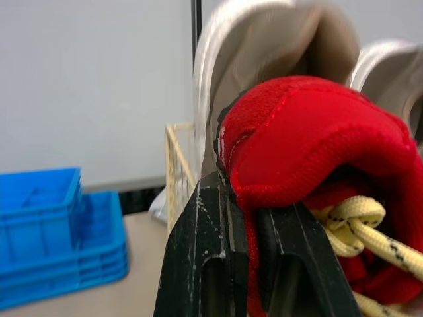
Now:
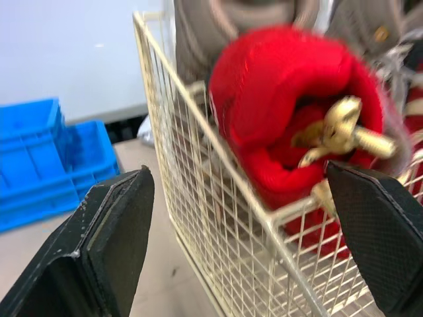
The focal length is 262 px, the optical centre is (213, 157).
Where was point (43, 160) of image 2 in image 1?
[54, 236]
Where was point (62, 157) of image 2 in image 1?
[73, 233]
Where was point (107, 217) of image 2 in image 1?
on the gripper
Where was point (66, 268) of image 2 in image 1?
on the gripper
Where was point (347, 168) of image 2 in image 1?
on the gripper
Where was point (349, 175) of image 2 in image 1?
on the gripper
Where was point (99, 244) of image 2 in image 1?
on the gripper
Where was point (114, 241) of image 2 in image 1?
on the gripper
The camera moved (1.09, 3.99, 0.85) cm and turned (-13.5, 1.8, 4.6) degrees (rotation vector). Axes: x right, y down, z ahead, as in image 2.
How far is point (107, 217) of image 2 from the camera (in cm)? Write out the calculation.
In image 1: it moves with the camera, so can't triangulate
Depth ≈ 6.3 cm
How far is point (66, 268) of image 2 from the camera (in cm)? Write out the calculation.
In image 1: it moves with the camera, so can't triangulate
Depth ≈ 5.4 cm
